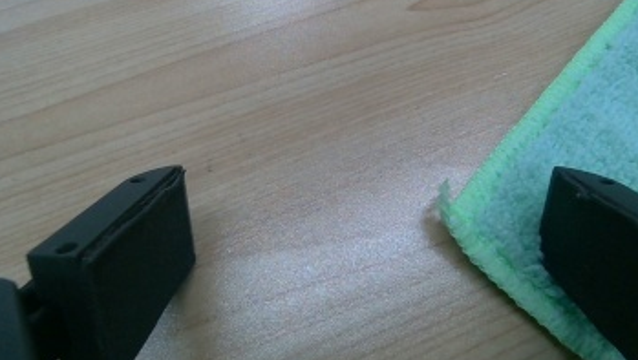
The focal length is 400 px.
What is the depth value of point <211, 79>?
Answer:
122 millimeters
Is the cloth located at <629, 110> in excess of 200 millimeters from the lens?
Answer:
no
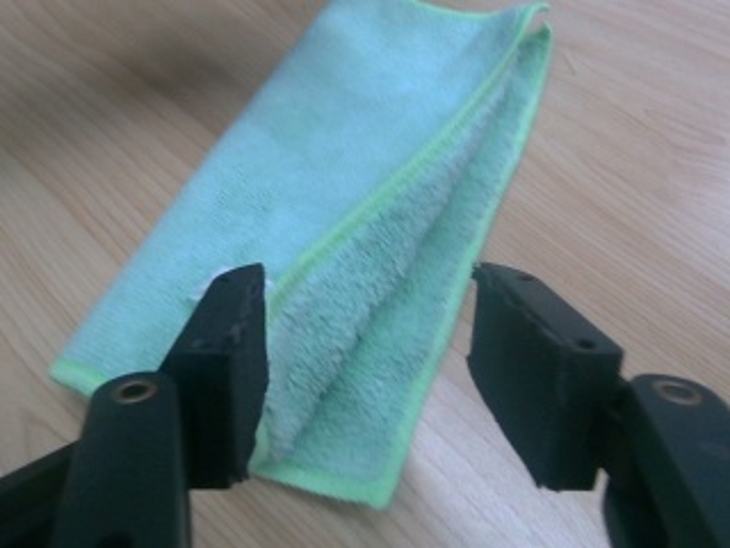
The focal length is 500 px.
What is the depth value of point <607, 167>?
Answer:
226 millimeters
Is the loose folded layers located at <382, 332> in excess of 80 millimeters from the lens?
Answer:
yes
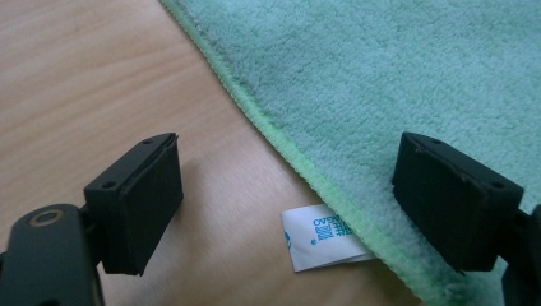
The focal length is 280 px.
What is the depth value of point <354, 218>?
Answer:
86 millimeters
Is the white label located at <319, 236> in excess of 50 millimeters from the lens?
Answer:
yes
